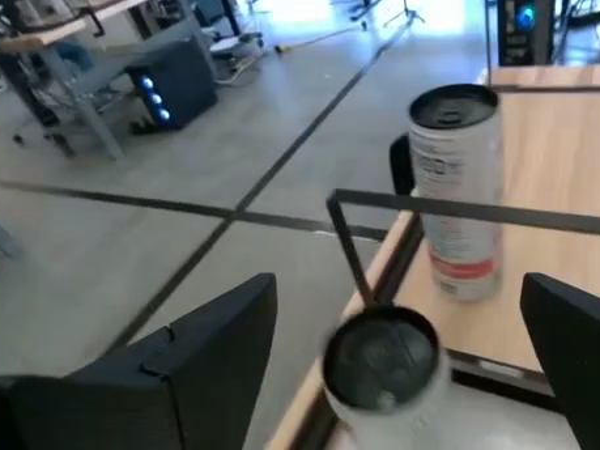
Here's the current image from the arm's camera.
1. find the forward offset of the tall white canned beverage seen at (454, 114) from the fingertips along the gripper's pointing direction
6 in
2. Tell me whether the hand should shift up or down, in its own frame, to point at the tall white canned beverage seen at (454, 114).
up
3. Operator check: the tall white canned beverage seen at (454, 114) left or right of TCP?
right
